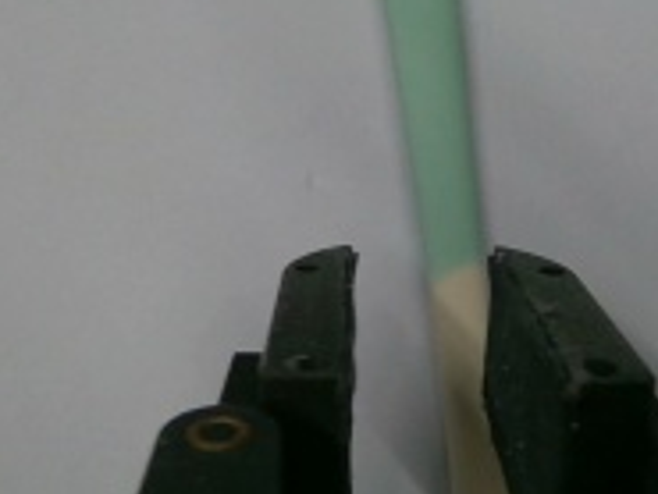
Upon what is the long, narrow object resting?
It appears to be resting on a plain, pale grey surface.

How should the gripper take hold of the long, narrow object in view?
The gripper should be centred over the object so that one jaw lies on each side, and then closed gently across its narrow width.

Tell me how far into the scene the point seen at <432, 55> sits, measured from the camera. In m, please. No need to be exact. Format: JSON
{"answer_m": 0.15}

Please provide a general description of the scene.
The two black jaws of a gripper are open over a plain, pale grey surface. A long, narrow object, light green at one end and beige at the other, extends from the top of the view down to the area between the jaws, close to the right one. The image is somewhat blurry, and the full object is not visible.

